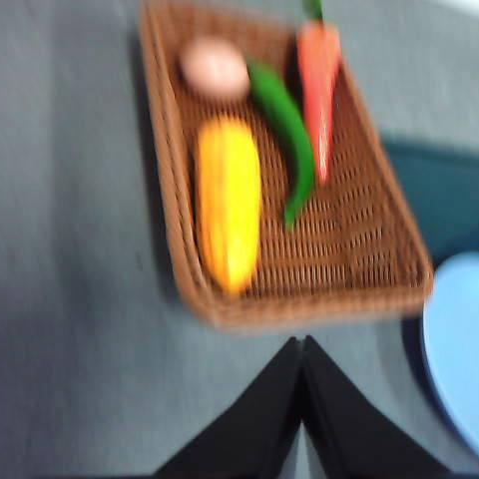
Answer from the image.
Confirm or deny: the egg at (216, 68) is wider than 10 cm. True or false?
false
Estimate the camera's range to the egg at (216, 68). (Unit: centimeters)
38.0 cm
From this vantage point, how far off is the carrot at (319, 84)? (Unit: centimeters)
41.1 cm
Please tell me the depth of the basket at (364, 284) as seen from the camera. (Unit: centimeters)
36.3 cm
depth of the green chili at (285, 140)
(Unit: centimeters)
39.7 cm
